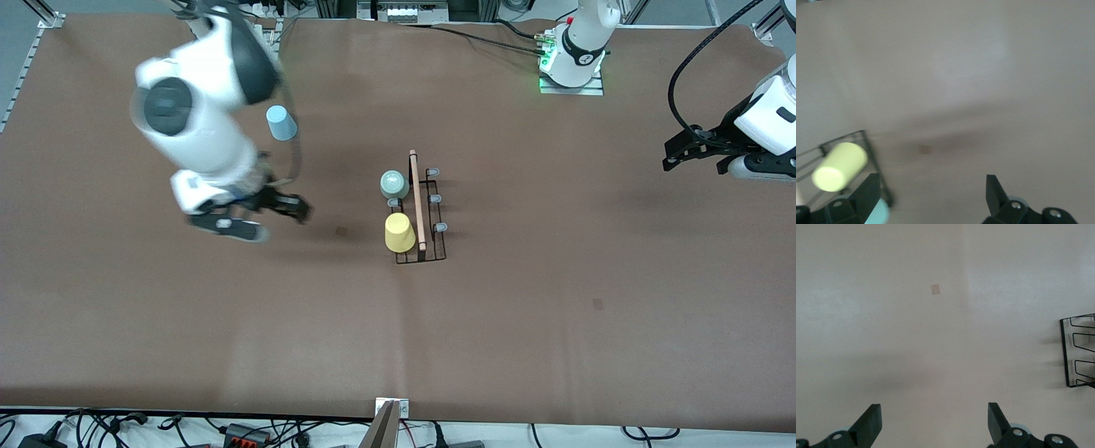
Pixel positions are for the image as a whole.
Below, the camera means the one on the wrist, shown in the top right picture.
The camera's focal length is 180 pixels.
Please estimate the fingertips' distance from the yellow cup at pixel (840, 166). Tell me briefly.

0.262 meters, roughly.

